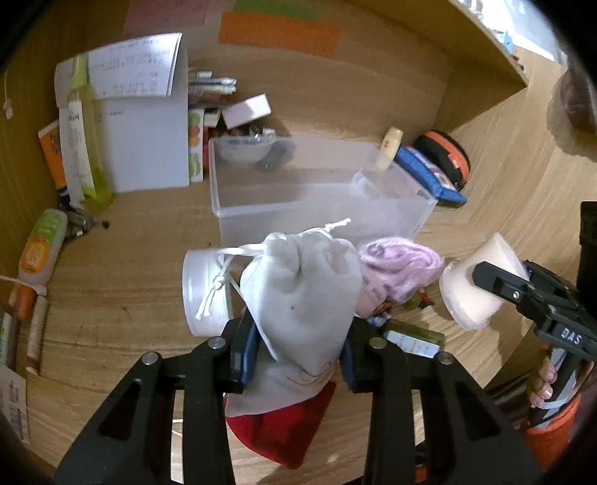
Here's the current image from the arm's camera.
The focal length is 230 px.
**Of the spot at pixel column 202, row 316 and the spot at pixel column 216, row 84, which has the smaller depth?**
The spot at pixel column 202, row 316 is closer to the camera.

**So how far away from us is the spot at pixel column 155, row 245 in this picture?**
213 mm from the camera.

**What's the depth of the spot at pixel column 384, row 311 in this frame?**
It's about 204 mm away.

**What distance is the spot at pixel column 316, row 381 from the camera at?**
Around 87 mm.

**distance from camera to the spot at pixel column 281, row 346?**
80 mm, roughly.

**Estimate depth: the spot at pixel column 288, row 292.**
About 84 mm from the camera.

**Checking: how far is the spot at pixel column 281, row 346 from the spot at pixel column 384, row 311?**
That's roughly 155 mm.

